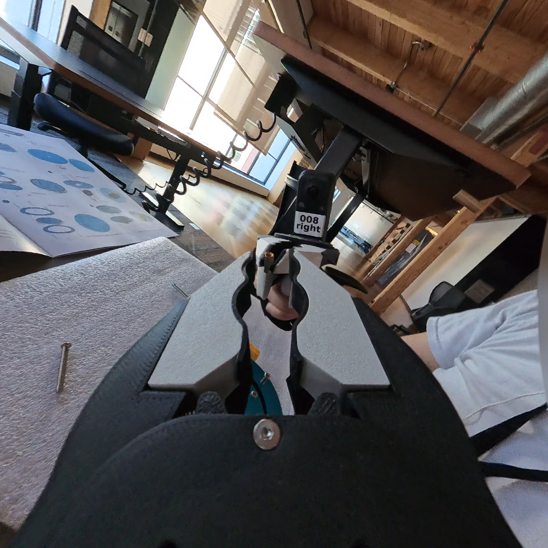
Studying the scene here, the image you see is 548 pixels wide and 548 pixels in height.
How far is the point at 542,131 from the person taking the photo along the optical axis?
2.580m

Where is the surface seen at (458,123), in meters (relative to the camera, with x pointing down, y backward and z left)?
(-2.601, -3.979, -3.193)

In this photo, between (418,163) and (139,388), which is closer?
(139,388)

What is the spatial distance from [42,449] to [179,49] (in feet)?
14.248

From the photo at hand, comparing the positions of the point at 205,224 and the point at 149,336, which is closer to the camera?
the point at 149,336

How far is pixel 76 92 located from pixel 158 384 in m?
1.555

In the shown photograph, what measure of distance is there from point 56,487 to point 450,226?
3.844 m

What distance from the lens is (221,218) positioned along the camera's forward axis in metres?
3.179

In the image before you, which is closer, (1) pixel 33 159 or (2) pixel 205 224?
(1) pixel 33 159

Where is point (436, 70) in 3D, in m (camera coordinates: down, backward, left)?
(-3.227, -3.638, -2.572)

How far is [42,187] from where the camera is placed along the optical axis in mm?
306

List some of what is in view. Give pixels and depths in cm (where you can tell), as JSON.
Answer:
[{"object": "standoff", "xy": [268, 261], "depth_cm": 16.0}, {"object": "long thin screw", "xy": [63, 366], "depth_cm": 15.9}, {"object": "open booklet", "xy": [59, 192], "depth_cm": 31.8}, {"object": "foam sheet", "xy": [89, 311], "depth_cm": 20.6}, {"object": "yellow screwdriver", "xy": [254, 354]}]

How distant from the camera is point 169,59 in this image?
3.018 metres

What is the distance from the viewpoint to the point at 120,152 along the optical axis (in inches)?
62.57

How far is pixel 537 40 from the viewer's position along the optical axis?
2458 mm

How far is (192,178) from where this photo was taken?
3.693 m

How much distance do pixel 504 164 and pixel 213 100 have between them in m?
4.848

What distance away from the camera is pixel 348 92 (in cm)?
57.5
